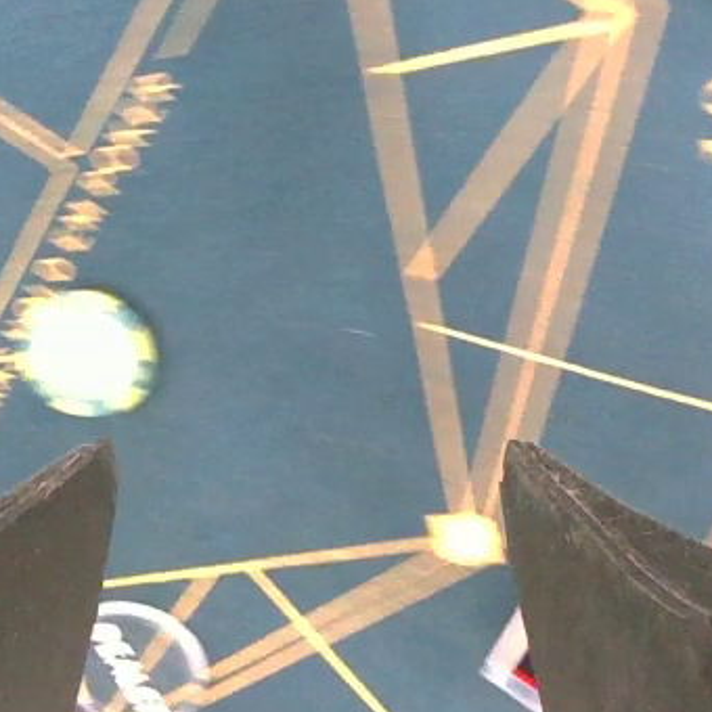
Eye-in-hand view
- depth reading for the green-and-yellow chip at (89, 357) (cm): 25.3
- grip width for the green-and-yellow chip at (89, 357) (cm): 4.3
